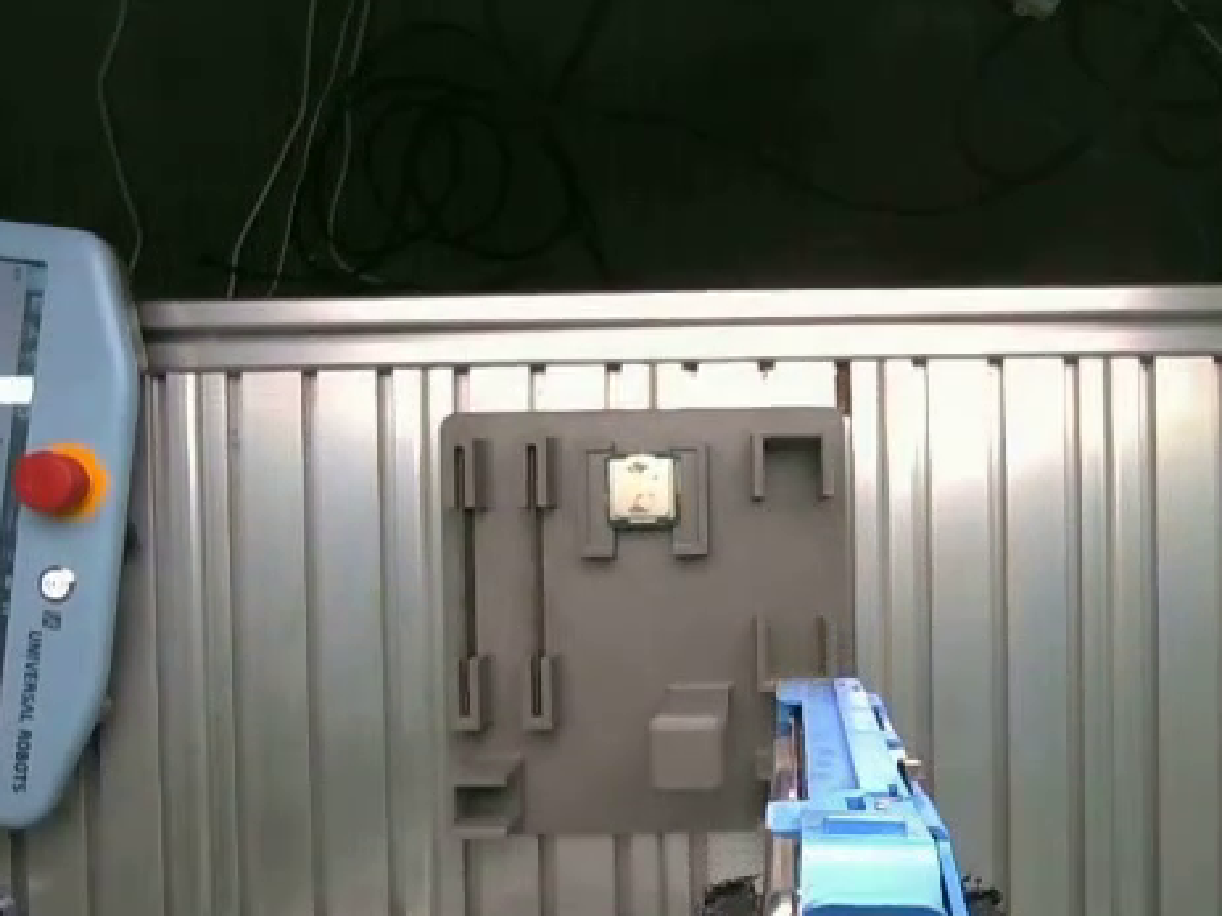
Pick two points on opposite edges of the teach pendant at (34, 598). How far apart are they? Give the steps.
Real span: about 29.2 cm
Edges: (34, 225), (34, 822)
Span in pixels = 822 - 225 = 597 px
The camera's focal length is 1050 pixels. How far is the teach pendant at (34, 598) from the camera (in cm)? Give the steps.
Depth = focal length * real span / span in pixels = 1050 * 29.2 / 597 = 51.4 cm
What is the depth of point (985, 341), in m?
0.545
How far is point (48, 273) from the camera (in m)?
0.503
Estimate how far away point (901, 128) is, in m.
1.373
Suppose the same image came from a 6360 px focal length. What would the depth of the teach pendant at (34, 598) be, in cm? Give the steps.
Depth = focal length * real span / span in pixels = 6360 * 29.2 / 597 = 311.1 cm
